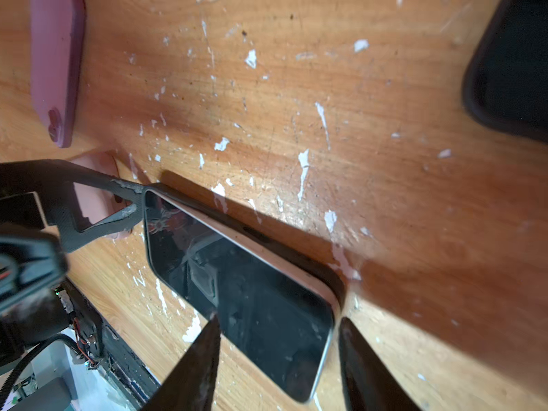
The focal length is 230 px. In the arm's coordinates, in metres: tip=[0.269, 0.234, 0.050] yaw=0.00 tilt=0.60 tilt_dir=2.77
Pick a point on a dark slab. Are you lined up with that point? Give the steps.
Dark slab: at (544, 71)
Spot straight below the gripper: (296, 304)
Gap right in the picture: about 0.065 m
Gap up in the picture: about 0.087 m
Picture right, in the arm's axes = (cos(yaw), sin(yaw)) = (cos(0.00), sin(0.00)) = (1.000, 0.000)
Picture up, in the arm's axes = (-sin(yaw), cos(yaw)) = (0.000, 1.000)
Move = gap right * picture right + gap up * picture up = 0.065 * (1.000, 0.000) + 0.087 * (0.000, 1.000) = (0.065, 0.087) m
New position = tip + move = (0.269, 0.234) + (0.065, 0.087) = (0.334, 0.321) m
Distance to move = sqrt(0.065^2 + 0.087^2) = 0.109 m
Lined up (within 0.02 m)? 0.109 >= 0.02, so no
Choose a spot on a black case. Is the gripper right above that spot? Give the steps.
Black case: at (270, 241)
Spot straight below the gripper: (296, 304)
Gap right in the picture: about -0.023 m
Gap up in the picture: about 0.020 m
Picture right, in the arm's axes = (cos(yaw), sin(yaw)) = (cos(0.00), sin(0.00)) = (1.000, 0.000)
Picture up, in the arm's axes = (-sin(yaw), cos(yaw)) = (0.000, 1.000)
Move = gap right * picture right + gap up * picture up = -0.023 * (1.000, 0.000) + 0.020 * (0.000, 1.000) = (-0.023, 0.020) m
New position = tip + move = (0.269, 0.234) + (-0.023, 0.020) = (0.246, 0.254) m
Distance to move = sqrt((-0.023)^2 + 0.020^2) = 0.030 m
Lined up (within 0.02 m)? 0.030 >= 0.02, so no
